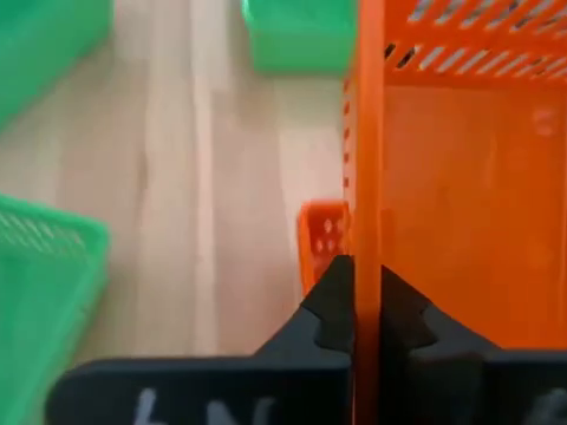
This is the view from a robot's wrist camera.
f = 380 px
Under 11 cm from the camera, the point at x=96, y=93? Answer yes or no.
no
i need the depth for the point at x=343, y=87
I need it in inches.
Its depth is about 10.3 in.
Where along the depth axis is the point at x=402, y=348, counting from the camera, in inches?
Its depth is about 2.5 in.
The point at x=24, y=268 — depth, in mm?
Its depth is about 214 mm.
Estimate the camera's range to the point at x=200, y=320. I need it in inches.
Looks like 8.5 in.
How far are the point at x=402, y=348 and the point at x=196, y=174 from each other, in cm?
Around 20.1 cm.
